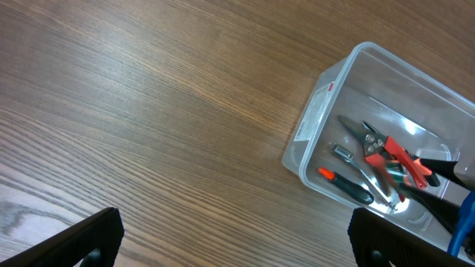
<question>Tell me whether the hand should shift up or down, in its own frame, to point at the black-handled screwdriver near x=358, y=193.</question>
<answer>You'd move down.</answer>
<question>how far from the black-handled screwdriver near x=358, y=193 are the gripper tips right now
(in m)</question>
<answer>I'd put it at 0.329 m.</answer>
